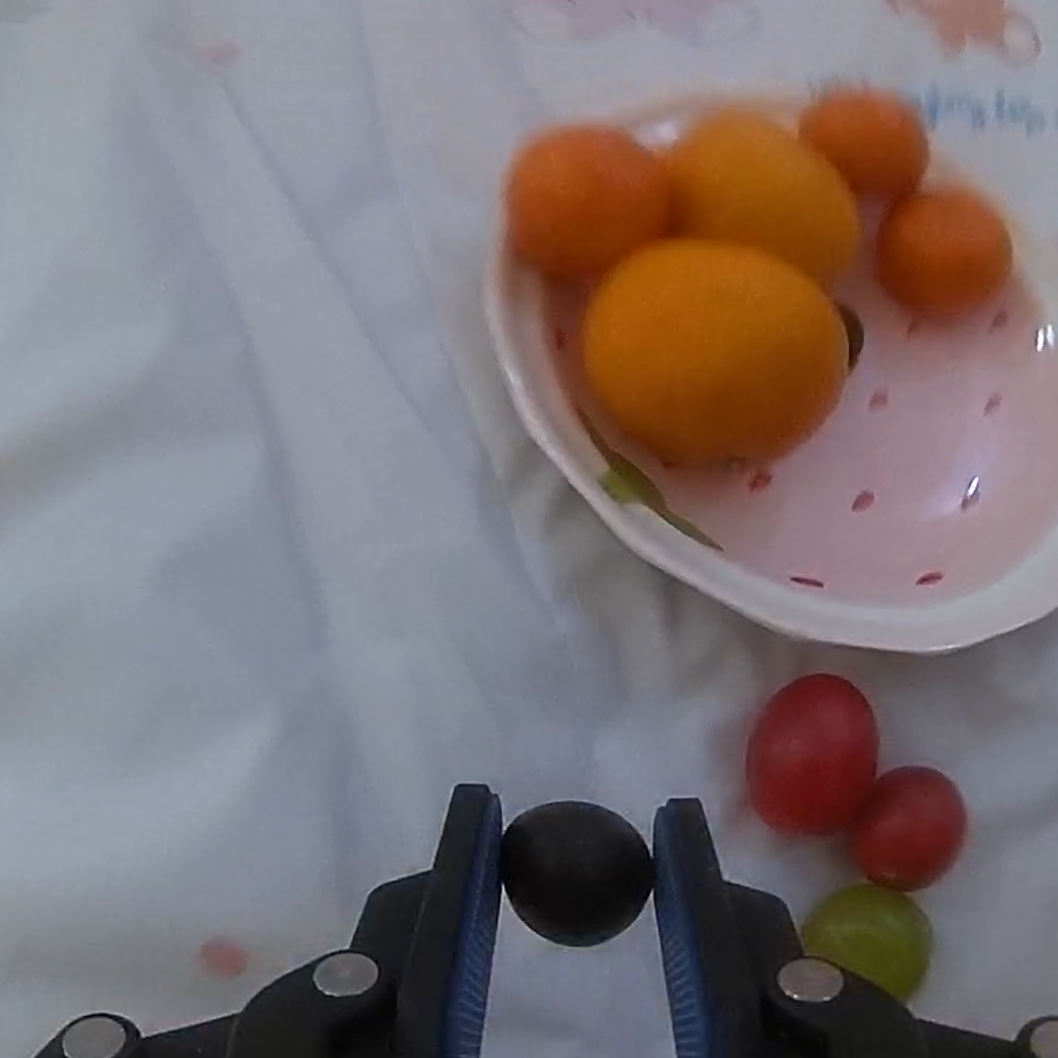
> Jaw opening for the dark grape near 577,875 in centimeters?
About 2.4 centimetres
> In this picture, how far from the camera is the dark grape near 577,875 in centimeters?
About 11.5 centimetres
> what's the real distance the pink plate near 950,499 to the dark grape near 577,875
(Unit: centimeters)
About 17.6 centimetres
